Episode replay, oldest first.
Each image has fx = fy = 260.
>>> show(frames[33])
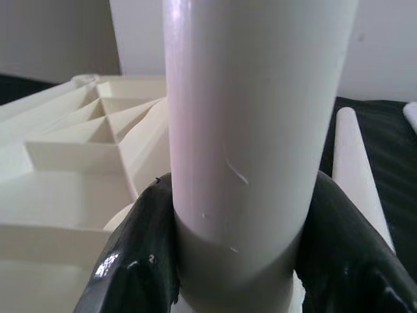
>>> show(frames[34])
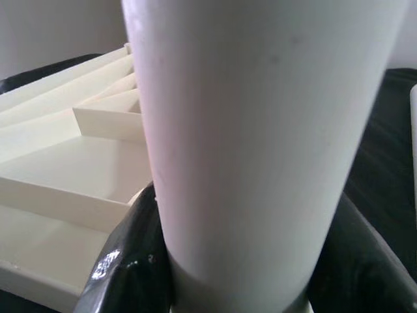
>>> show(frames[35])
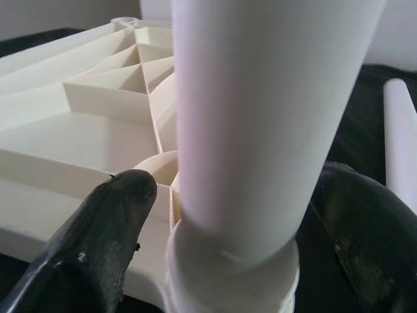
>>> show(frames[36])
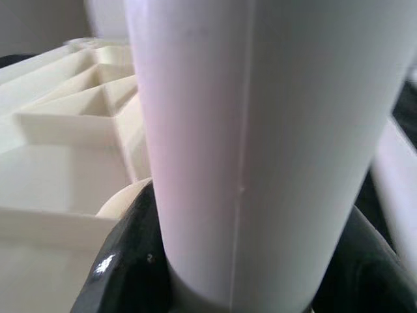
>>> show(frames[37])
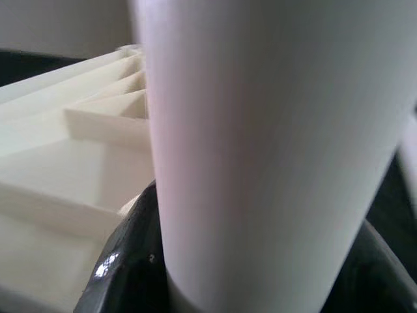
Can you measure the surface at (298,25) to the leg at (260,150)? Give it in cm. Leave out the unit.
2.2

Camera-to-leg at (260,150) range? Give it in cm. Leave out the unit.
5.0

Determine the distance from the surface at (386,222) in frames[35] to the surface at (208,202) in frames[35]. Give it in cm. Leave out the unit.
4.4

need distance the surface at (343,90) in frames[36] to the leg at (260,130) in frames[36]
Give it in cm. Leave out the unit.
1.6

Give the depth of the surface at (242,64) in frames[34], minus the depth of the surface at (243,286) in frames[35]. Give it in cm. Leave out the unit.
-3.2

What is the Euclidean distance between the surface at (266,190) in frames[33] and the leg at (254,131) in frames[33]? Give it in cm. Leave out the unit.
1.3

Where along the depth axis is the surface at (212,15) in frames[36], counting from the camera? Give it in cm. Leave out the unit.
4.2

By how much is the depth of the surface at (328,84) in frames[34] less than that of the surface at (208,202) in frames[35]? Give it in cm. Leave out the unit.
2.1

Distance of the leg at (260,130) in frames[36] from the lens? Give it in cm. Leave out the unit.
4.9

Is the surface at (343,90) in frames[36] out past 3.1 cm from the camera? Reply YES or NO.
YES.

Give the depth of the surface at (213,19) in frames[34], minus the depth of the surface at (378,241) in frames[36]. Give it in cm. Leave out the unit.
-2.3

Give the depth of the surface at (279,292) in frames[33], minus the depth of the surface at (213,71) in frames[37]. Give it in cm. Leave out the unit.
2.2

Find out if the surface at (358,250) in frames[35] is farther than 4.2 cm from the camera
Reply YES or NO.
YES.

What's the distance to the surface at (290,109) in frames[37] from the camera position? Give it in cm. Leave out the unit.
4.6

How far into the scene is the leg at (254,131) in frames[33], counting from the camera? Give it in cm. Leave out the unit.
5.2

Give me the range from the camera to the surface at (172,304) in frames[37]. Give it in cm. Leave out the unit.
6.0

